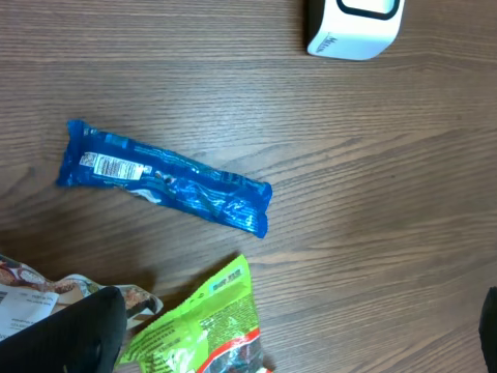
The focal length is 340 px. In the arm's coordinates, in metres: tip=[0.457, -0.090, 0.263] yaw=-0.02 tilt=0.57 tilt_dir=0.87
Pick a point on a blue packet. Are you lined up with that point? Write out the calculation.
Blue packet: at (111, 161)
Going straight down, the gripper lands at: (199, 214)
Gap right in the image ≈ -0.074 m
Gap up in the image ≈ 0.050 m
Image right, in the arm's axes = (cos(yaw), sin(yaw)) = (cos(-0.02), sin(-0.02)) = (1.000, -0.020)
Image up, in the arm's axes = (-sin(yaw), cos(yaw)) = (0.020, 1.000)
Move = gap right × image right + gap up × image up = -0.074 × (1.000, -0.020) + 0.050 × (0.020, 1.000) = (-0.073, 0.051) m
New position = tip + move = (0.457, -0.090) + (-0.073, 0.051) = (0.384, -0.039) m
Distance to move = √((-0.073)² + 0.051²) = 0.089 m
Lined up (within 0.02 m)? 0.089 ≥ 0.02, so no
